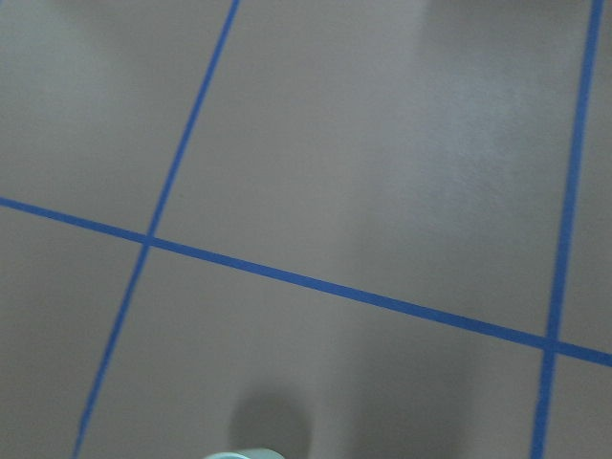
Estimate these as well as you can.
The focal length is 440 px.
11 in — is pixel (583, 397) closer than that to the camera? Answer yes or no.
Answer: No.
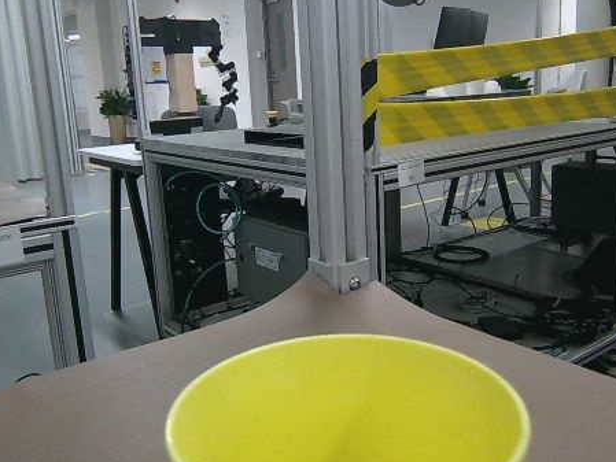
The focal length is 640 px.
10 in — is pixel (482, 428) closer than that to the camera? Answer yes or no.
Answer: Yes.
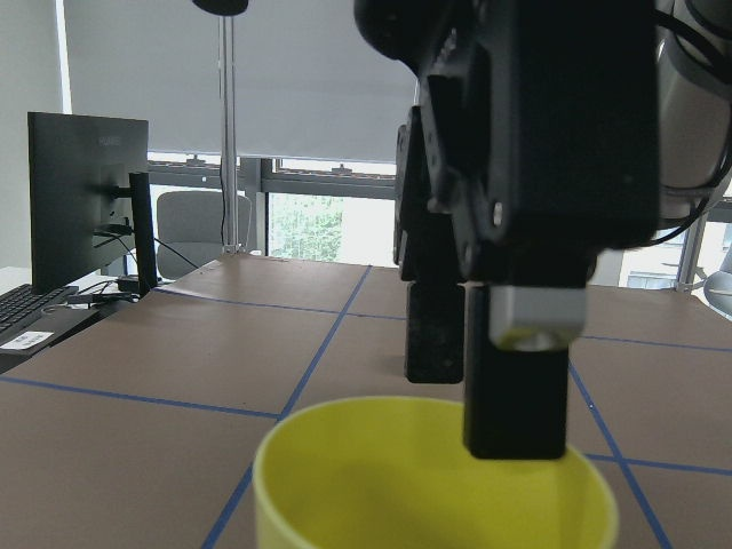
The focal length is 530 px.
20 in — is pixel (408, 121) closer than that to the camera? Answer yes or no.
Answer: Yes.
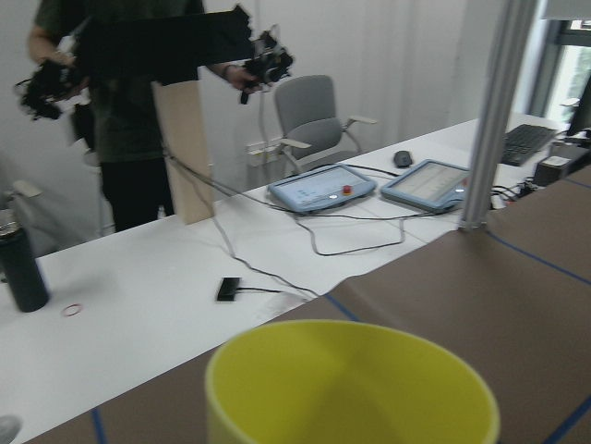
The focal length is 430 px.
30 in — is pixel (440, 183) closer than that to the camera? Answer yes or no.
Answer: No.
